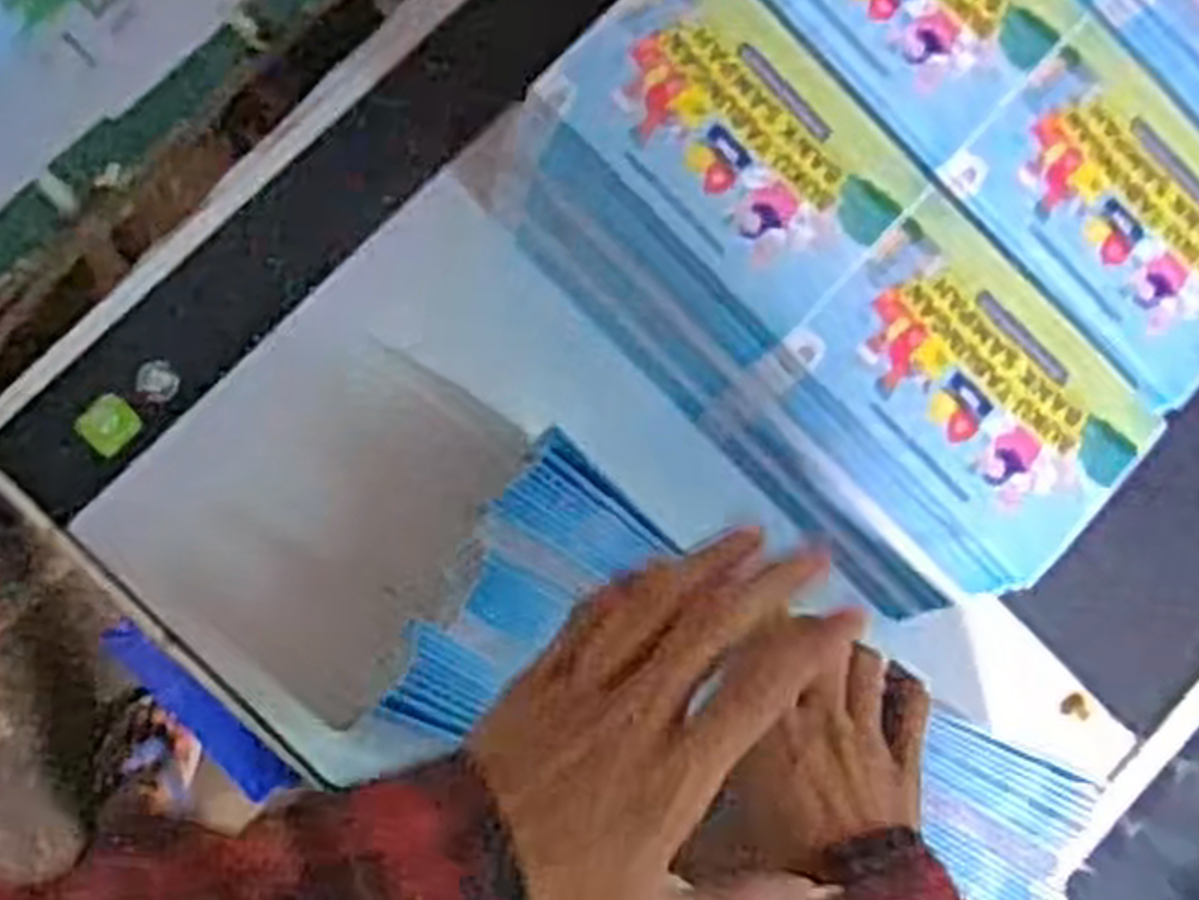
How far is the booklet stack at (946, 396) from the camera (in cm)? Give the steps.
Endpoints: (824, 297), (1075, 542)
Real span: about 16.7 cm
Span in pixels = sqrt((1075 - 824)^2 + (542 - 297)^2) = 351 px
Focal length: about 1350 px
Depth = focal length * real span / span in pixels = 1350 * 16.7 / 351 = 64.2 cm
